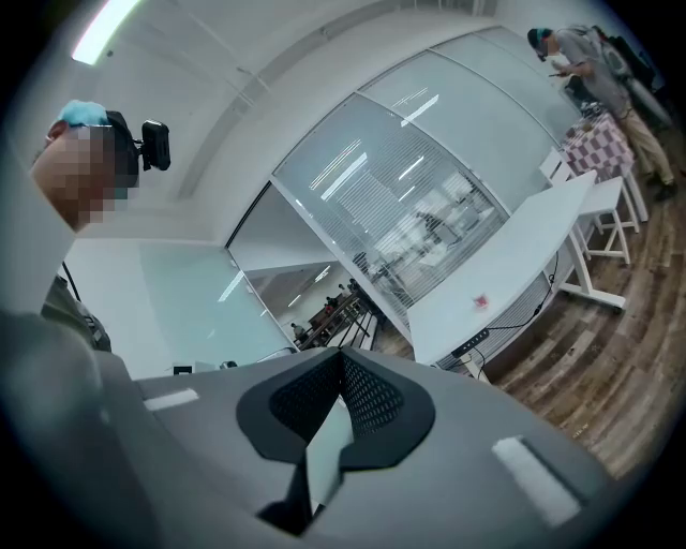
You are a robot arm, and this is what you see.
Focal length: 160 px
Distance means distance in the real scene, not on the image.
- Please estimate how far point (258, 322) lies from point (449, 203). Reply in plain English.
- My estimate is 1738 mm.
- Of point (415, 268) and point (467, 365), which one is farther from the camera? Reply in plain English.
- Point (415, 268), by depth.
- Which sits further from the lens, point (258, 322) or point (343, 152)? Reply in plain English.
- Point (258, 322), I'd say.
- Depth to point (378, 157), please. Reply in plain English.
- It's about 1021 mm away.
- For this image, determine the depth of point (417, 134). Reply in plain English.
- 915 mm, roughly.
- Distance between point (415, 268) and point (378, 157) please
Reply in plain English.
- I get 834 mm.
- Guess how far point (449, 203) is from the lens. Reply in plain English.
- Approximately 922 mm.
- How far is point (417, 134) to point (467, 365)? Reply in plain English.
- About 1487 mm.
